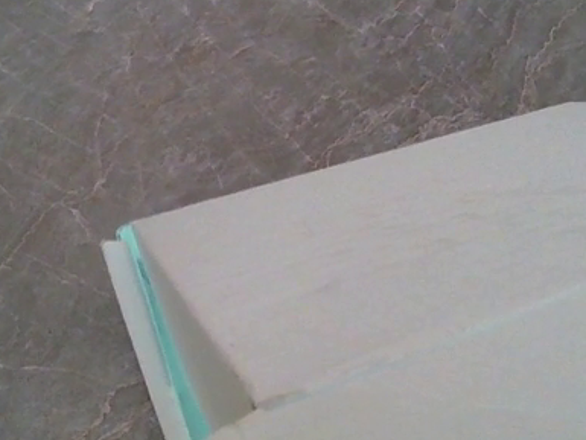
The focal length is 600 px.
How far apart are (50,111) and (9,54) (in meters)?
0.027

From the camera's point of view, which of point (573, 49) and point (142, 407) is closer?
point (142, 407)

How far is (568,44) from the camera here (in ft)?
0.861

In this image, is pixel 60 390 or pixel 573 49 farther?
pixel 573 49

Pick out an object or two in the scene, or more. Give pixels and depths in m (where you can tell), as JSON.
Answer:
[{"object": "paper box", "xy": [458, 360]}, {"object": "marbled grey tabletop", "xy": [3, 130], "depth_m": 0.196}]

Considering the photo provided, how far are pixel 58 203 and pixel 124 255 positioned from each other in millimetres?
28

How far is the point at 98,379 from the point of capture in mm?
171

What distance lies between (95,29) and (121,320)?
0.109 m

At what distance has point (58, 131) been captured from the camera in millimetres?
200

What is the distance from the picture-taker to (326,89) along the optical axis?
9.00 inches

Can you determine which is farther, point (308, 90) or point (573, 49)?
point (573, 49)

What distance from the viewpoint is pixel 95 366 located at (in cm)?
17.3

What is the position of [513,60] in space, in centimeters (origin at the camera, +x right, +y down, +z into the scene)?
(8.9, -6.4, 25.3)

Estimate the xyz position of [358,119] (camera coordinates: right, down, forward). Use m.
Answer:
(0.024, -0.037, 0.226)

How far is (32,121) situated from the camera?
199mm

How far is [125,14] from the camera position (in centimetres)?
22.3

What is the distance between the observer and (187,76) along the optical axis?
0.716 feet

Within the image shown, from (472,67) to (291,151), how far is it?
8.6 cm
